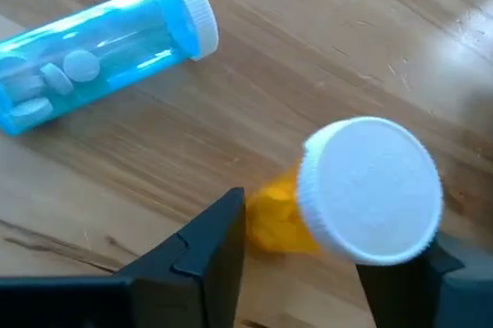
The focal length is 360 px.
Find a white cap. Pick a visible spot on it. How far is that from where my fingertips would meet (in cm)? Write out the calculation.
Where the fingertips would meet: at (302, 199), depth ~ 10.9 cm
White cap: at (369, 190), depth ~ 5.5 cm
Forward = object depth - fingertip depth = 5.5 - 10.9 = -5.4 cm
Right of the fingertips ~ 0.5 cm
Down from the fingertips ~ -1.1 cm
Straight-line distance = sqrt(forward**2 + right**2 + down**2) = sqrt((-5.4)**2 + 0.5**2 + (-1.1)**2) = 5.5 cm
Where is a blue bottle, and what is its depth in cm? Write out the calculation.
Pixel: (45, 72)
Edge pixels: (75, 13), (107, 93)
Span in pixels = sqrt((107 - 75)**2 + (93 - 13)**2) = 86 px
Physical span ~ 2.3 cm
Depth = focal length * physical span / span in pixels = 360 * 2.3 / 86 = 9.6 cm
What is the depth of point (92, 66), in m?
0.097
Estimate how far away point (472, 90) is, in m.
0.172
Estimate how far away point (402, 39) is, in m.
0.165
